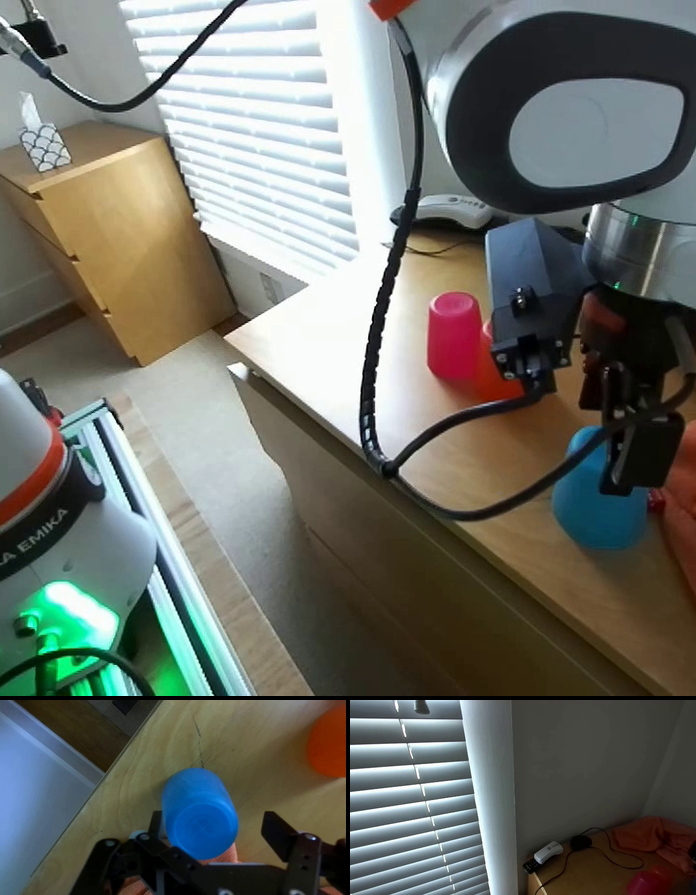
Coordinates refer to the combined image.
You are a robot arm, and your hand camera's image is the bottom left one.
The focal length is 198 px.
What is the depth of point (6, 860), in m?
0.447
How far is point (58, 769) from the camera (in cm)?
77.9
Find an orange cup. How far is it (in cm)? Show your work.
Position in the image: (328, 743)
Edge pixels: (325, 712), (325, 775)
Size in the image = 775 - 712 = 63 px
Actual size: about 6.6 cm
Distance = focal length * actual size / size in the image = 198 * 6.6 / 63 = 20.7 cm
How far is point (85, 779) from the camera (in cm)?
85.8
